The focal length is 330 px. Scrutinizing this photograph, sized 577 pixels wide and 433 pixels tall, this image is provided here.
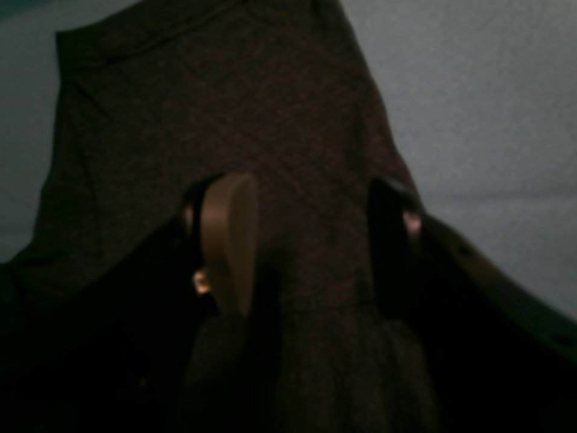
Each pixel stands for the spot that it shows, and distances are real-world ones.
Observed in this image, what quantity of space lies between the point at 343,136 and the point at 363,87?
0.102 feet

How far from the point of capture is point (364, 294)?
175mm

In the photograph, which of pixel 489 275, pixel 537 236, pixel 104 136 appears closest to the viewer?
pixel 489 275

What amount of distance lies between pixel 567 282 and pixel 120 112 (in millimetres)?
271

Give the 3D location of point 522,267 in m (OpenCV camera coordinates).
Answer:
(0.119, 0.026, 0.160)

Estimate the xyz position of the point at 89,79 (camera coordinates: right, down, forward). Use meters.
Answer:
(-0.130, -0.090, 0.223)

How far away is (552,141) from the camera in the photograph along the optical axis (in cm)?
16.4

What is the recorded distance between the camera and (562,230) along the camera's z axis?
15.9cm

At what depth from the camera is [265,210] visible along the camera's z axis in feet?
0.618

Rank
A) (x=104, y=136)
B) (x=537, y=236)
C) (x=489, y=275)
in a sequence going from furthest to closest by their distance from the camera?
(x=104, y=136)
(x=537, y=236)
(x=489, y=275)

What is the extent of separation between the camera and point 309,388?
0.174 metres

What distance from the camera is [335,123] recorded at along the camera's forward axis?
18.6 centimetres

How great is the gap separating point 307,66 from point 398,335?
15.9 cm

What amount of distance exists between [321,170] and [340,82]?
2.06 inches

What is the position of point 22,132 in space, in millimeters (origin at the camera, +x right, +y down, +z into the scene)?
(-179, -57, 232)

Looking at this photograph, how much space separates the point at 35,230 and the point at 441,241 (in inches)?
9.66

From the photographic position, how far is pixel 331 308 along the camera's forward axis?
0.177 m

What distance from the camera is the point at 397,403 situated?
0.540ft

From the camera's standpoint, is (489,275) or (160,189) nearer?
(489,275)

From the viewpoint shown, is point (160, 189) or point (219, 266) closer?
point (219, 266)

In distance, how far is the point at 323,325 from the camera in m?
0.177

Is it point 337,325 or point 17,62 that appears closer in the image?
point 337,325

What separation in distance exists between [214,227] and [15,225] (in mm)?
214
